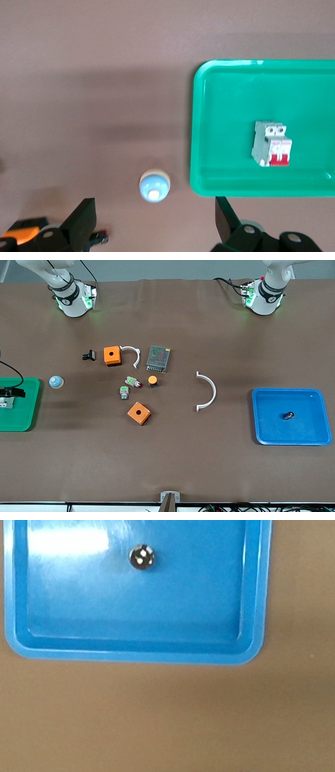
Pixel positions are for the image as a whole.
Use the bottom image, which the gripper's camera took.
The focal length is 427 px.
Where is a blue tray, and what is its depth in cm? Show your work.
Pixel: (70, 588)
Edge pixels: (4, 550), (269, 559)
Apparent size = sqrt((269 - 4)^2 + (559 - 550)^2) = 265 px
Physical size ≈ 33.6 cm
Depth = focal length * physical size / apparent size = 427 * 33.6 / 265 = 54.1 cm
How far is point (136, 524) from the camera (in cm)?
55.3
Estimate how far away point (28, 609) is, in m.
0.57
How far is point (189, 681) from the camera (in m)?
0.58
